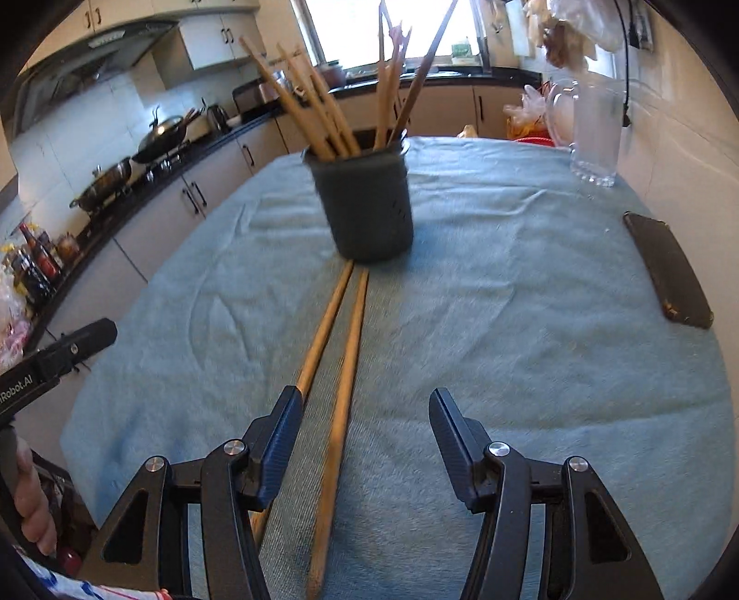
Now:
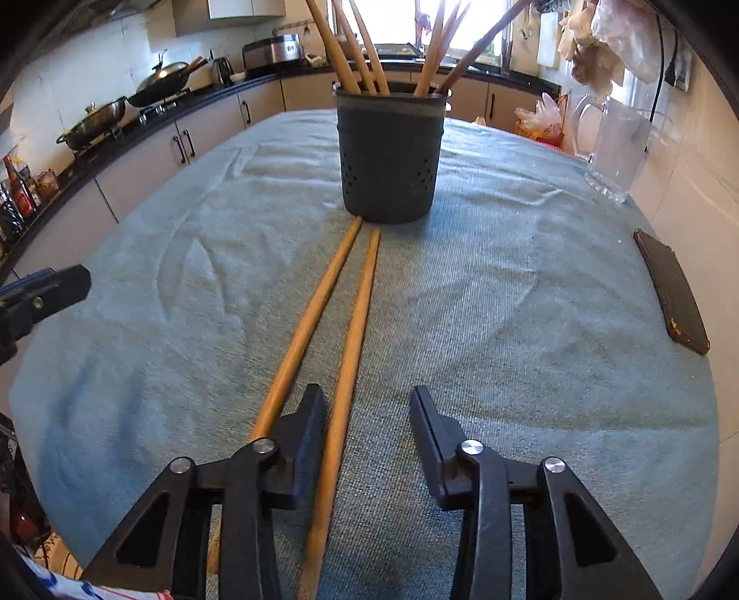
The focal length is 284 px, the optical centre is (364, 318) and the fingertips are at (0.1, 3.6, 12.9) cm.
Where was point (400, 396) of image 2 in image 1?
[387, 413]
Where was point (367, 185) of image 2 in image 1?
[351, 234]
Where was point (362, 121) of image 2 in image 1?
[332, 182]
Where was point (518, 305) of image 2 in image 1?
[494, 320]
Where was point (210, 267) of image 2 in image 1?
[231, 321]
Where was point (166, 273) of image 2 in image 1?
[195, 330]
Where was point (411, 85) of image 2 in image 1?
[373, 132]
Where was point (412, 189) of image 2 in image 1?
[389, 230]
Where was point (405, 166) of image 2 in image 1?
[377, 212]
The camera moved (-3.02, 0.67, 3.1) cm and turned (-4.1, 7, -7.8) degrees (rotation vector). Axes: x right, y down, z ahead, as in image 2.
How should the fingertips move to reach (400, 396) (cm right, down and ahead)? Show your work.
Match in image 1: (387, 413)
Lens distortion: small
With the camera's turn undone = (387, 413) rotated by (4.1, -7, 7.8) degrees = (341, 391)
Shift in x = 341 - 400 = -59 px
Pixels from centre = 341 - 364 = -23 px
Depth = (focal length * move right - pixels from centre * move ahead) / shift = (284 * (-3.02) - (-23) * 3.1) / (-59) = (-857.68 - (-71.3)) / (-59) = -786.38 / (-59) = 13.3 cm
Right of the camera = (x - centre x) * depth / focal length = (400 - 364) * 13.3 / 284 = 1.7 cm
Down from the camera = (y - centre y) * depth / focal length = (396 - 318) * 13.3 / 284 = 3.7 cm
Offset = (right, down, depth) - fingertips = (1.7, 3.7, 13.3) - (0.1, 3.6, 12.9) = (1.6, 0.1, 0.4) cm
Between the fingers? yes
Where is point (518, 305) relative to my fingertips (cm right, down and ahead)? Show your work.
Match in image 1: (494, 320)
Lens distortion: too large to triangulate
Depth by eye ≈ 15.8 cm
Right of the camera ≈ 9.6 cm
Down from the camera ≈ -0.8 cm
Offset = (right, down, depth) - fingertips = (9.6, -0.8, 15.8) - (0.1, 3.6, 12.9) = (9.5, -4.4, 2.9) cm
Between the fingers? no
